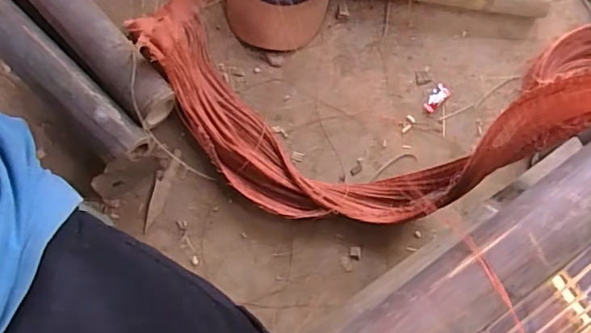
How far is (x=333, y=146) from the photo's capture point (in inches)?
32.37

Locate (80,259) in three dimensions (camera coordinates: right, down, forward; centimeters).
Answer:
(-20.9, 9.1, 50.7)

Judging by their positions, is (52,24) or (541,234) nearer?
(541,234)

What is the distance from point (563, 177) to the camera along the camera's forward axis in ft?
1.504

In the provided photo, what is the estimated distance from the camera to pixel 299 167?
818 mm

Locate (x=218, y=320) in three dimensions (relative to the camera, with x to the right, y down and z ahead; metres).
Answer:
(-0.077, 0.154, 0.515)

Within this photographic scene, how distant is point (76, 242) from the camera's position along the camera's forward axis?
1.689ft

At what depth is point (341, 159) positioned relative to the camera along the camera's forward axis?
81.8 centimetres

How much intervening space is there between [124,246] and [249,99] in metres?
0.379

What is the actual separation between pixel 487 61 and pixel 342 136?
27.4cm

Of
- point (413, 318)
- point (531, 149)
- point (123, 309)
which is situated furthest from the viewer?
point (531, 149)

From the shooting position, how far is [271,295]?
0.784 metres

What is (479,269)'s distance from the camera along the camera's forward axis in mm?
432

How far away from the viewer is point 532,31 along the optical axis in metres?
0.848

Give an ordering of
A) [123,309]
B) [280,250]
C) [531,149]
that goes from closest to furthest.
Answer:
[123,309] → [531,149] → [280,250]

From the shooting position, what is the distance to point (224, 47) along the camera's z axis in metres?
0.857

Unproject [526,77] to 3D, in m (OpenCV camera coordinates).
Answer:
(0.373, -0.144, 0.829)

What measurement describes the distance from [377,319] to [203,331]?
0.563 ft

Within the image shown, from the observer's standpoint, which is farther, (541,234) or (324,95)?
(324,95)

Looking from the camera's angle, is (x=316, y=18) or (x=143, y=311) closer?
(x=143, y=311)

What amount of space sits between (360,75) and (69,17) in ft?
1.494

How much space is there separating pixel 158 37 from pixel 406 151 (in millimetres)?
429

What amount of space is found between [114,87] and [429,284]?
22.09 inches
